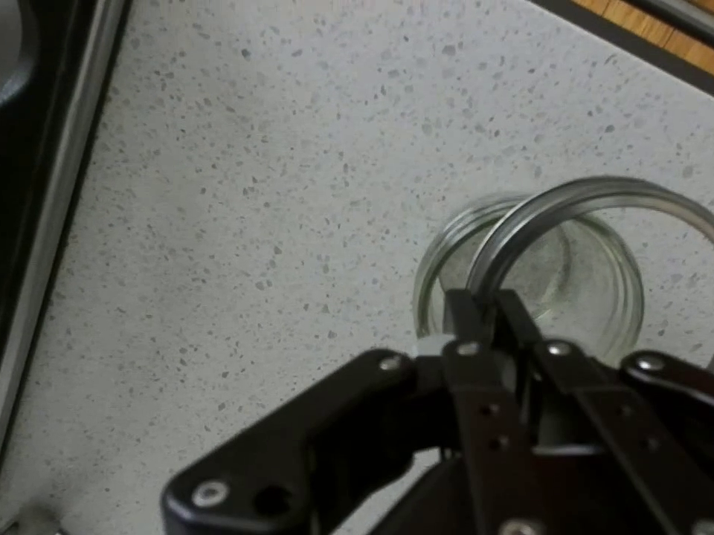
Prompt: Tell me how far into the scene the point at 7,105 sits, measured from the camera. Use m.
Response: 0.217 m or so.

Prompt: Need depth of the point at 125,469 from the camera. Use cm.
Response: Around 31.6 cm.

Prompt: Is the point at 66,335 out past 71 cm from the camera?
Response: no

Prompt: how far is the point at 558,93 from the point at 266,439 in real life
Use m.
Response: approx 0.202 m

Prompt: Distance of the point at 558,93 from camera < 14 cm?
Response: no

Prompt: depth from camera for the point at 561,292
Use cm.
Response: 25.7 cm or so.

